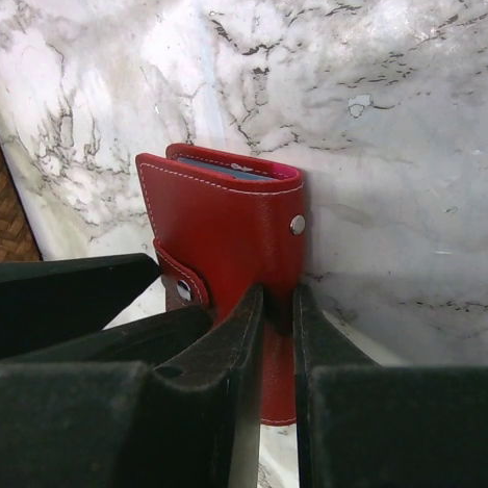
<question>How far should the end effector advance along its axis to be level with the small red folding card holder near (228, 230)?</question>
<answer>1 centimetre</answer>
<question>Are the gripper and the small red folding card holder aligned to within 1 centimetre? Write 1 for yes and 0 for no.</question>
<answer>0</answer>
